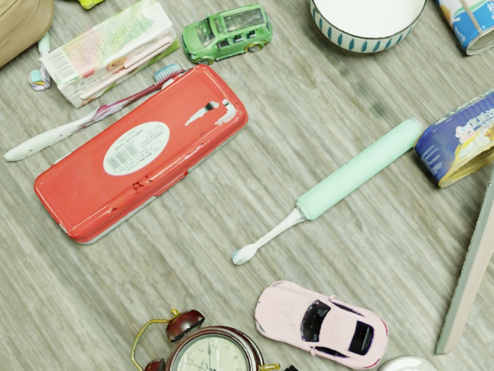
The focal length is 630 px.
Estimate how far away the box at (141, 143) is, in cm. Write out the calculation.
Endpoints: (53, 219), (234, 92)
Real span ≈ 20.7 cm
Span in the image = √((234 − 53)² + (219 − 92)²) = 221 px
Depth = focal length × real span / span in the image = 630 × 20.7 / 221 = 59.0 cm
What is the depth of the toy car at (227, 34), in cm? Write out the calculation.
Endpoints: (182, 47), (270, 22)
Real span ≈ 9.0 cm
Span in the image = √((270 − 182)² + (47 − 22)²) = 91 px
Depth = focal length × real span / span in the image = 630 × 9.0 / 91 = 62.3 cm
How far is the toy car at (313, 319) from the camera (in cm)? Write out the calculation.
Endpoints: (257, 301), (386, 349)
Real span ≈ 12.3 cm
Span in the image = √((386 − 257)² + (349 − 301)²) = 138 px
Depth = focal length × real span / span in the image = 630 × 12.3 / 138 = 56.2 cm
